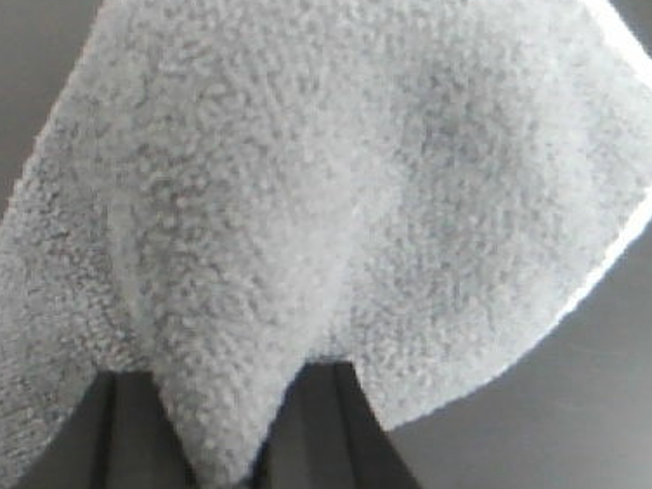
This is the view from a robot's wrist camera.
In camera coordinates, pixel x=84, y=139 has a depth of 132 millimetres.
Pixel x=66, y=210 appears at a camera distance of 137 millimetres.
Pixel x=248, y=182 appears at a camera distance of 109 millimetres.
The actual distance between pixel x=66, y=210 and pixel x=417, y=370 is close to 65 millimetres.
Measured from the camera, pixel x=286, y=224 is 111 millimetres away.
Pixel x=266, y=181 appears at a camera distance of 109 millimetres.
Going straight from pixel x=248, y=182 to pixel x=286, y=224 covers 7 millimetres.
